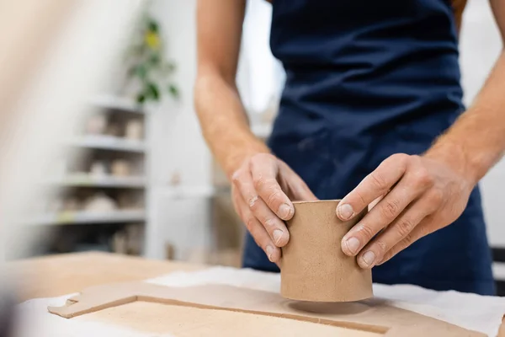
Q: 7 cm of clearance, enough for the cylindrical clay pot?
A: no
